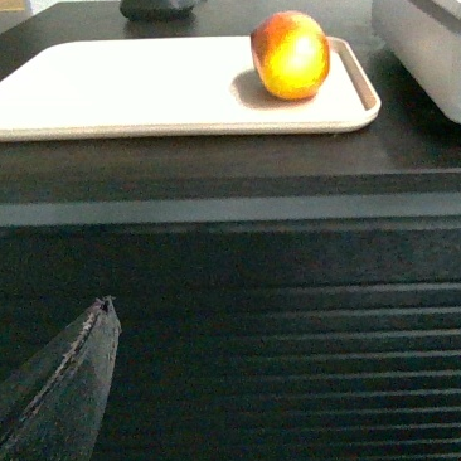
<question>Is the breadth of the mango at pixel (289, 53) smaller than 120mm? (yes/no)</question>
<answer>yes</answer>
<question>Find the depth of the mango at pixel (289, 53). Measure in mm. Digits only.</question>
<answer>376</answer>
